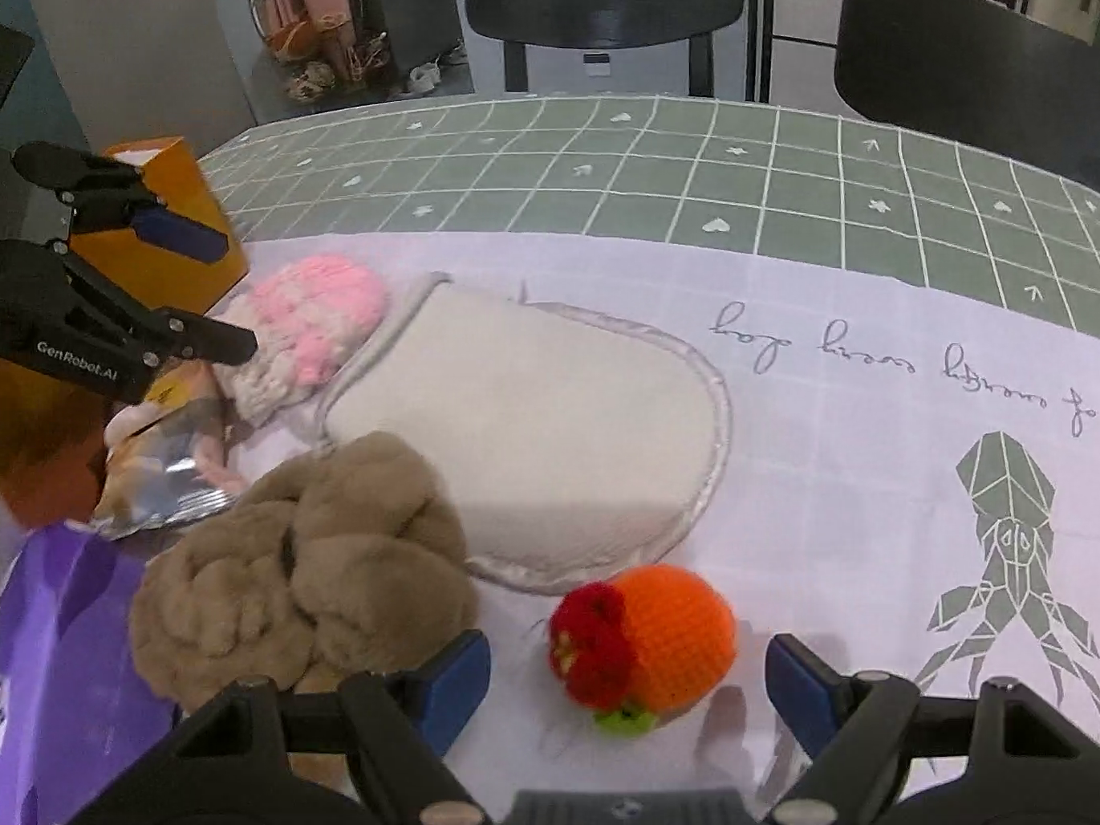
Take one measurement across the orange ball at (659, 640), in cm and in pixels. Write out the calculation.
Physical size ≈ 5.2 cm
Edges: (559, 681), (732, 611)
Size in pixels = √((732 − 559)² + (681 − 611)²) = 187 px
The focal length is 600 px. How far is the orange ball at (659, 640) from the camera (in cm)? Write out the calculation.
Distance from the camera = focal length × physical size / size in pixels = 600 × 5.2 / 187 = 16.7 cm
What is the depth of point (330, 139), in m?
0.443
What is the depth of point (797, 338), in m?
0.258
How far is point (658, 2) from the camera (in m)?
0.624
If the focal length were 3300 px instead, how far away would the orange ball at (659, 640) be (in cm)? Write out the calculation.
Distance from the camera = focal length × physical size / size in pixels = 3300 × 5.2 / 187 = 91.8 cm
